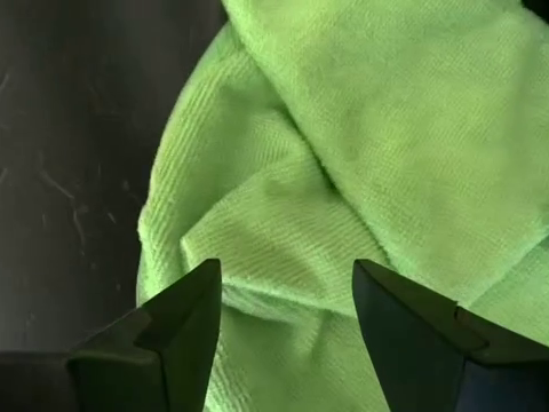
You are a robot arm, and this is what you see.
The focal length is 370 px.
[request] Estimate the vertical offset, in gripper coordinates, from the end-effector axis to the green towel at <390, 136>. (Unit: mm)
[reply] up by 35 mm
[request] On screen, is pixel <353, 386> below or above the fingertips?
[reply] below
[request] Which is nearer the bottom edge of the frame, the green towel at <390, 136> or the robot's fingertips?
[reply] the robot's fingertips
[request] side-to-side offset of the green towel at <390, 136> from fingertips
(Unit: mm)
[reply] right by 38 mm
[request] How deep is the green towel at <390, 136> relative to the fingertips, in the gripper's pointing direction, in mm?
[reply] 36 mm
